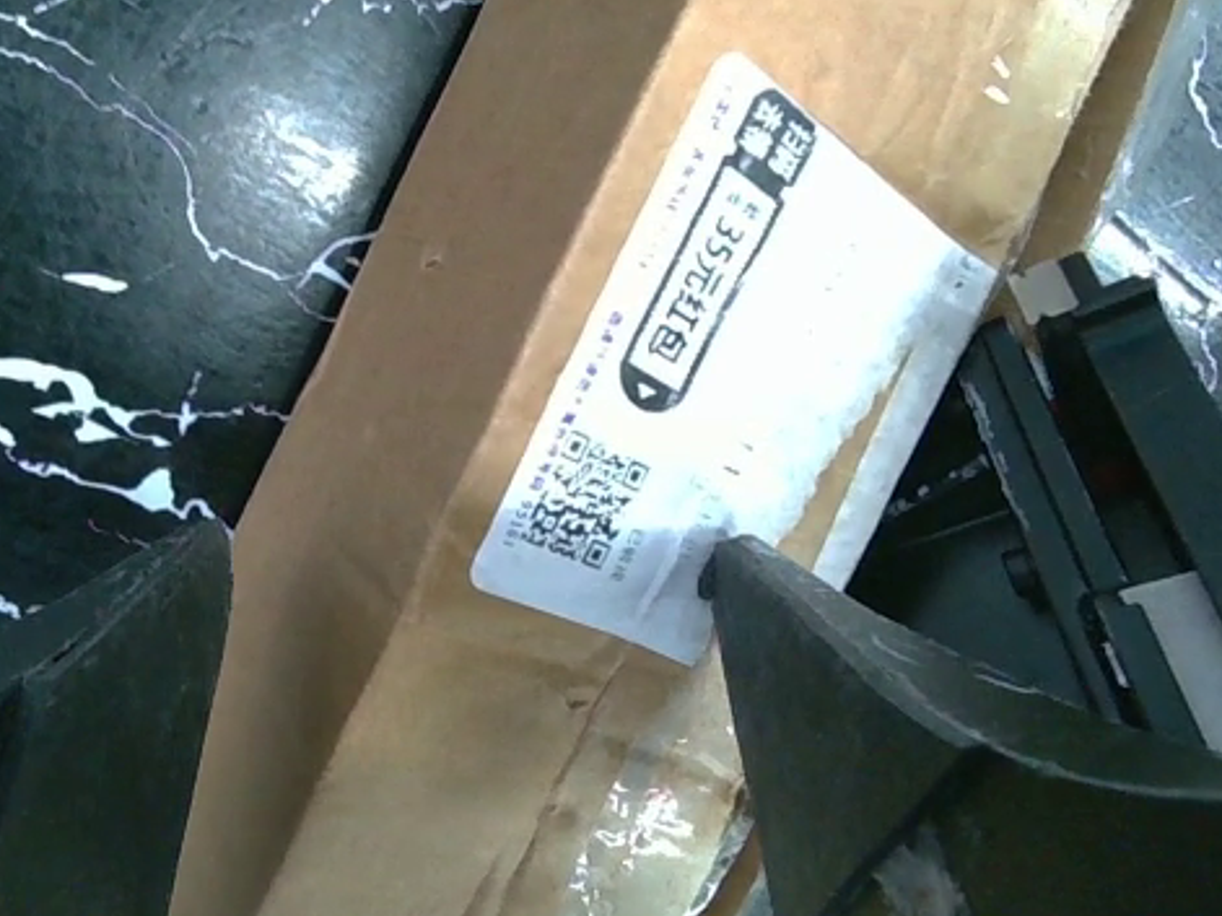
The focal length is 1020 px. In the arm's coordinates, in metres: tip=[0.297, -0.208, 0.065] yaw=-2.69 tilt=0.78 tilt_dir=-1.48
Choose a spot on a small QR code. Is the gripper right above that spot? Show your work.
Small QR code: pixel (595, 481)
Where the gripper would land: (473, 555)
Offset right in the picture ≈ 0.010 m
Offset up in the picture ≈ 0.014 m
Picture right, in the arm's axes = (cos(yaw), sin(yaw)) = (cos(-2.69), sin(-2.69)) = (-0.900, -0.436)
Picture up, in the arm's axes = (-sin(yaw), cos(yaw)) = (0.436, -0.900)
Move = offset right × picture right + offset up × picture up = 0.010 × (-0.900, -0.436) + 0.014 × (0.436, -0.900) = (-0.003, -0.017) m
New position = tip + move = (0.297, -0.208) + (-0.003, -0.017) = (0.294, -0.225) m
Length of the move = √((-0.003)² + (-0.017)²) = 0.017 m
Lined up (within 0.02 m)? 0.017 < 0.02, so yes
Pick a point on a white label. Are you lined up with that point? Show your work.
White label: pixel (774, 286)
Where the gripper would land: (473, 555)
Offset right in the picture ≈ 0.035 m
Offset up in the picture ≈ 0.040 m
Picture right, in the arm's axes = (cos(yaw), sin(yaw)) = (cos(-2.69), sin(-2.69)) = (-0.900, -0.436)
Picture up, in the arm's axes = (-sin(yaw), cos(yaw)) = (0.436, -0.900)
Move = offset right × picture right + offset up × picture up = 0.035 × (-0.900, -0.436) + 0.040 × (0.436, -0.900) = (-0.014, -0.051) m
New position = tip + move = (0.297, -0.208) + (-0.014, -0.051) = (0.283, -0.259) m
Length of the move = √((-0.014)² + (-0.051)²) = 0.053 m
Lined up (within 0.02 m)? 0.053 ≥ 0.02, so no
